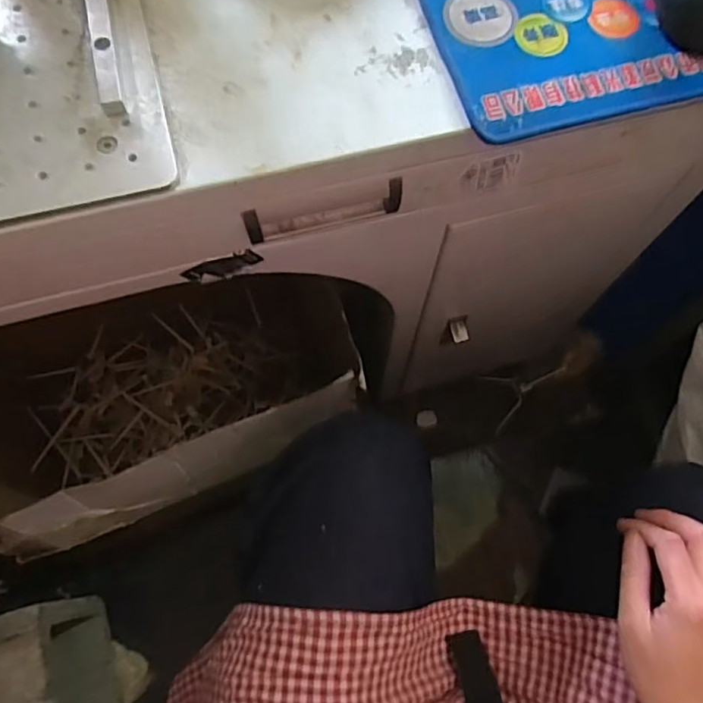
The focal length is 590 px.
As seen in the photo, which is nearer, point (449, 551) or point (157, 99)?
point (157, 99)

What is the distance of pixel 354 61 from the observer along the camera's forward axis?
0.380 m

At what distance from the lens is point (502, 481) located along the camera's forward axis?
2.934 feet

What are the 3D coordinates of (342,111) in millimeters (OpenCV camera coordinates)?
(-5, -150, 368)

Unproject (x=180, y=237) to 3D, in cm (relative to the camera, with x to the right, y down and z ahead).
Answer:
(-11.3, -7.6, 39.9)

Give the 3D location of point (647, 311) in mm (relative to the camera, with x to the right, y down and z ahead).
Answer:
(443, -60, 852)

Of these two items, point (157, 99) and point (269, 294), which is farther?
point (269, 294)

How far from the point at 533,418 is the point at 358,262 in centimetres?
71.1

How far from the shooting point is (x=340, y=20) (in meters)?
0.392

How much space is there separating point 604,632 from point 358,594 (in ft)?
0.632

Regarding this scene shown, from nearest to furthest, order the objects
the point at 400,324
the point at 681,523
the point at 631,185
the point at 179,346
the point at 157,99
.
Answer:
the point at 157,99, the point at 681,523, the point at 631,185, the point at 400,324, the point at 179,346

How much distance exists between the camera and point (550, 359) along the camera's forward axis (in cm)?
106.9

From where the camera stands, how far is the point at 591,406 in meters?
1.049

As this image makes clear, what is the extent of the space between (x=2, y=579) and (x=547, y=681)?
2.753 feet

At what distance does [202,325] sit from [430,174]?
23.09 inches

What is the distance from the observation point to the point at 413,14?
39.1 cm

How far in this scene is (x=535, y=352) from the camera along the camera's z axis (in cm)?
99.0

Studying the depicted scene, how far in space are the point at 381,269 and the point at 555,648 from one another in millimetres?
347

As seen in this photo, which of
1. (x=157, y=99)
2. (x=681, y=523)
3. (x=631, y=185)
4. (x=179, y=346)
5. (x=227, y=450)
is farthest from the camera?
(x=179, y=346)

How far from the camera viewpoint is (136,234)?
382mm

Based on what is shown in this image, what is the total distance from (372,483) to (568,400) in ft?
2.378

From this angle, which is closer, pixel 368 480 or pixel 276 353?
pixel 368 480

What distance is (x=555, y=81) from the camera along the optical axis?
14.64 inches
